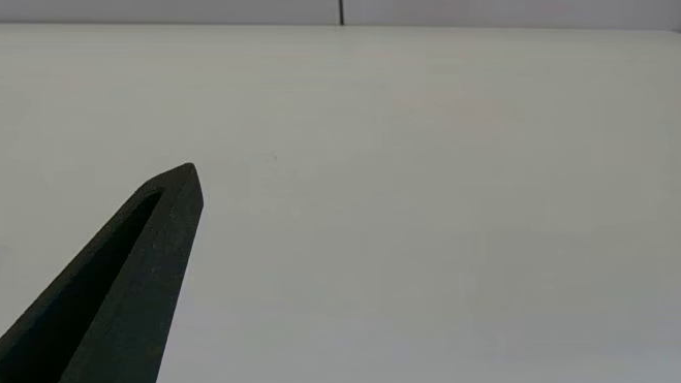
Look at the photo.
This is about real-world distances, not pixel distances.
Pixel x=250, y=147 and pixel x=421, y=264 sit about 19 centimetres from each other.
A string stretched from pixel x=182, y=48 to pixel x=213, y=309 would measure 37 centimetres.
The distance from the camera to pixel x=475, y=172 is 48 centimetres.
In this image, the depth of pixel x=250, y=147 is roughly 53 centimetres.
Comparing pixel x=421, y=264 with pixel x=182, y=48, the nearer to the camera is pixel x=421, y=264.
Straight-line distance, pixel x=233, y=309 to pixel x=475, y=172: 20 centimetres.
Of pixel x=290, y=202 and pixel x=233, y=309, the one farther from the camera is pixel x=290, y=202.
